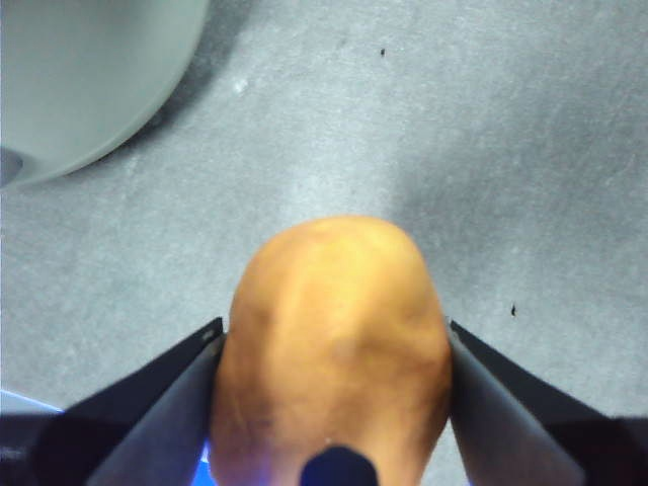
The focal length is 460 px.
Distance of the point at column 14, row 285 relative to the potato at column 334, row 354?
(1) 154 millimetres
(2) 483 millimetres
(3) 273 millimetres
3
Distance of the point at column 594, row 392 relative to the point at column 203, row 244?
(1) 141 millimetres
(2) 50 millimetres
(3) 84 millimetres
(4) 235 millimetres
4
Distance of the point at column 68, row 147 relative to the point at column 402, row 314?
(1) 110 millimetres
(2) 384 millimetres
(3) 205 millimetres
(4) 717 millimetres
3
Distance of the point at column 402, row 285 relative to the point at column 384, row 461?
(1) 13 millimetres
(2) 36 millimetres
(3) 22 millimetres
2
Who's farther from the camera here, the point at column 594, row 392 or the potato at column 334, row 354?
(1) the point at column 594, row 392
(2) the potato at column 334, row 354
1
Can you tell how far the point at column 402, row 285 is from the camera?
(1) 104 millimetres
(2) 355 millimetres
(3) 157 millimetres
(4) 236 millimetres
1
